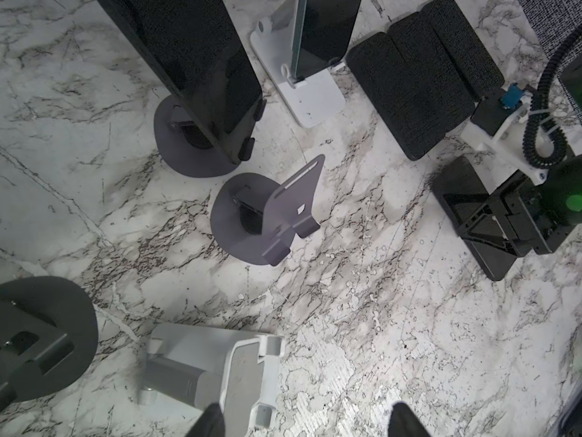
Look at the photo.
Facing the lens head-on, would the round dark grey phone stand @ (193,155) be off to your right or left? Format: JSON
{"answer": "right"}

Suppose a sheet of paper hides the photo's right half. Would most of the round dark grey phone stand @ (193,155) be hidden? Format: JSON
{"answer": "no"}

